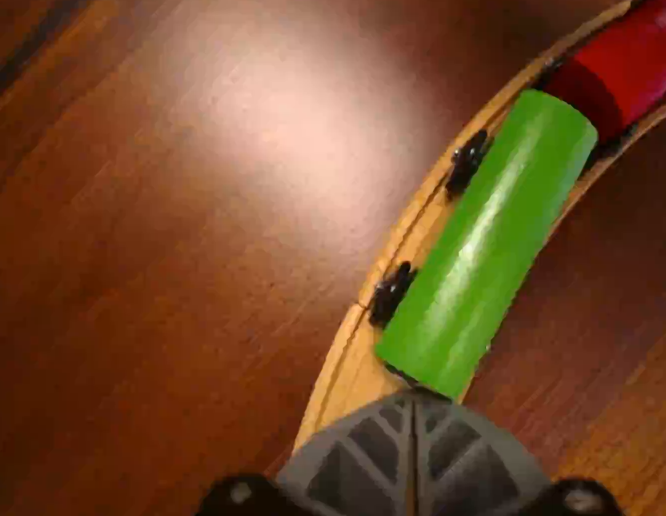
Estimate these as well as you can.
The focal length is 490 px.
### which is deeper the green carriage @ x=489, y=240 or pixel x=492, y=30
pixel x=492, y=30

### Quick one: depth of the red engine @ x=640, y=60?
10.4 cm

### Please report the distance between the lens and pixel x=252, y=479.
8.4 cm

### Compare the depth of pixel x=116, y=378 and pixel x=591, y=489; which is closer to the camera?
pixel x=591, y=489

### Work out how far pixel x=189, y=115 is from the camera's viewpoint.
15.5 cm

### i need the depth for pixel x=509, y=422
14.1 cm

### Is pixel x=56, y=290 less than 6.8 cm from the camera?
nope

